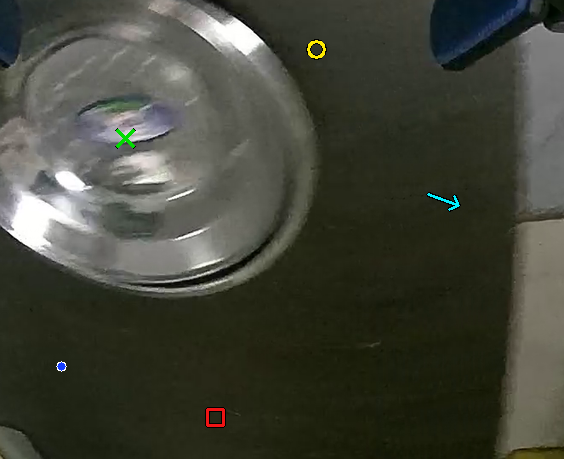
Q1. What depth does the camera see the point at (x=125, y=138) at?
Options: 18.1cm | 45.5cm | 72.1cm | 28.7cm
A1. 28.7cm

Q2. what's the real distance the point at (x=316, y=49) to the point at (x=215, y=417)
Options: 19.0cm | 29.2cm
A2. 29.2cm

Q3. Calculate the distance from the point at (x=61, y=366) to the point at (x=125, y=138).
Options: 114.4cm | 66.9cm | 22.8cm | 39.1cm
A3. 22.8cm

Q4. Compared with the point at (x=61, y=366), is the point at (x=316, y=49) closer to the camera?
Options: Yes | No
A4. Yes

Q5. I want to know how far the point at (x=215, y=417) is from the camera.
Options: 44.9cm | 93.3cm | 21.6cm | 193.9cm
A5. 44.9cm

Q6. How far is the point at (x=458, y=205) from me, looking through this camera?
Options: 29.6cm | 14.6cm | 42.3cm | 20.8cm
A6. 29.6cm

